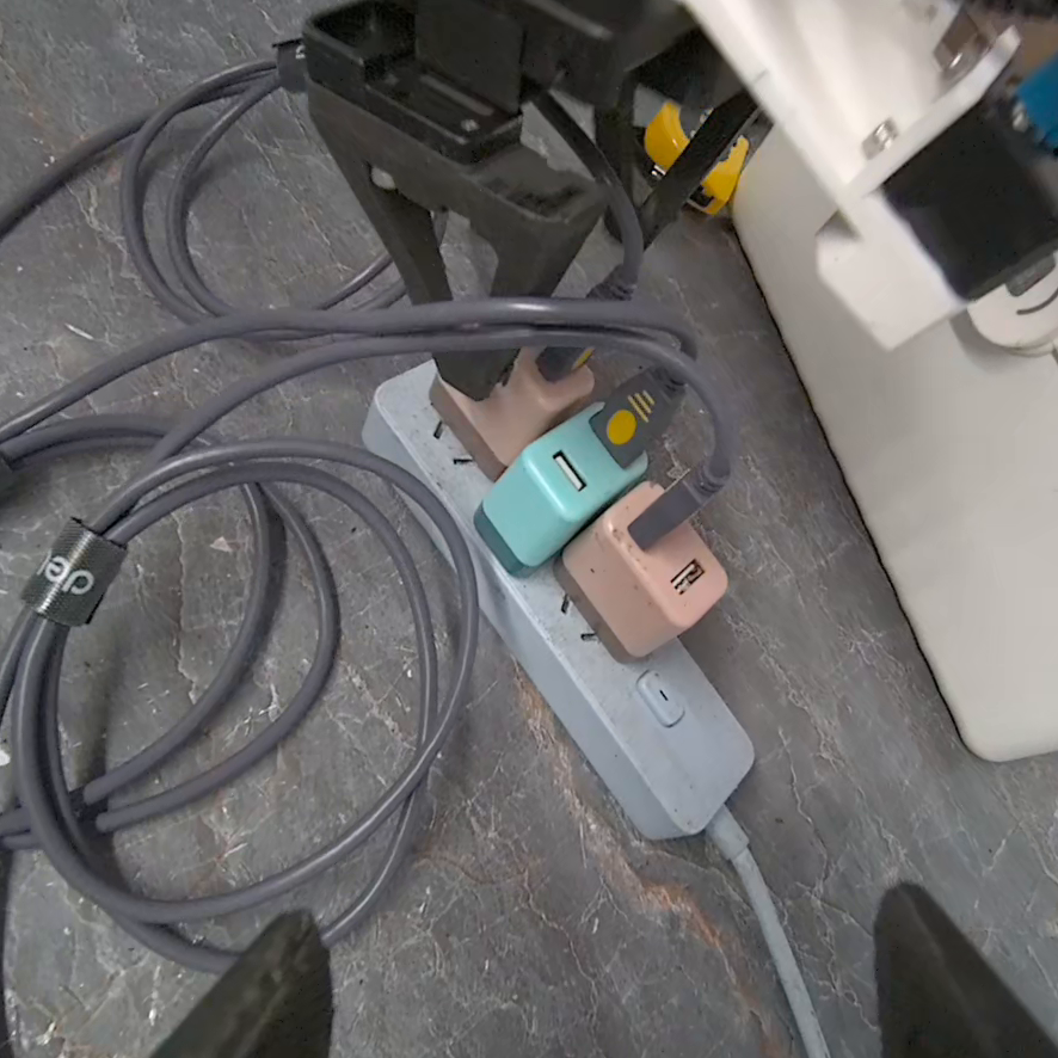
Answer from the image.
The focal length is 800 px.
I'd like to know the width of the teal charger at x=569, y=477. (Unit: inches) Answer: ~1.1in
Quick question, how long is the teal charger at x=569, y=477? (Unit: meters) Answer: ~0.061m
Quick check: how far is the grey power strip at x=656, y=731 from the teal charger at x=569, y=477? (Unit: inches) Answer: ~3.4in
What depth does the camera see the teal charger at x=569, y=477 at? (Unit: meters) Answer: ~0.235m
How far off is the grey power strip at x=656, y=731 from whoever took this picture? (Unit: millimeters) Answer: ~265mm
